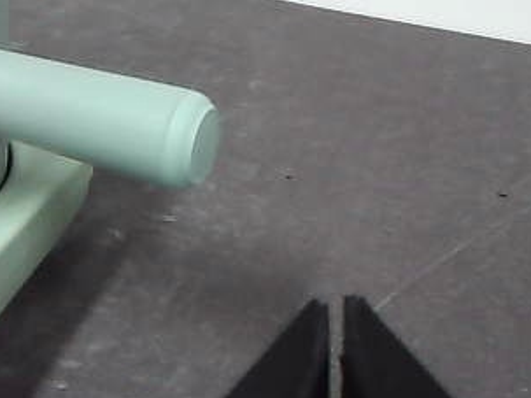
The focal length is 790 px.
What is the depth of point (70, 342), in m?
0.31
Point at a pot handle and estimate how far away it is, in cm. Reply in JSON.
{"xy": [81, 114], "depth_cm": 23.7}
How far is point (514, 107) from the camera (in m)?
0.59
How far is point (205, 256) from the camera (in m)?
0.37
